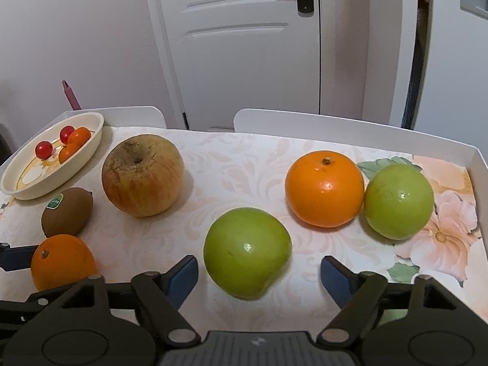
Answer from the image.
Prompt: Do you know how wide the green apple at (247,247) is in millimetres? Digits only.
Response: 47

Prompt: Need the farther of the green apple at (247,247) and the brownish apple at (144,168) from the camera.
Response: brownish apple

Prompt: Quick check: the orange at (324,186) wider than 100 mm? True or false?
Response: False.

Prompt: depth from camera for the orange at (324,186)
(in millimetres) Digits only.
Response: 170

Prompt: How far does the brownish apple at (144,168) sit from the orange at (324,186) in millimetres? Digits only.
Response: 132

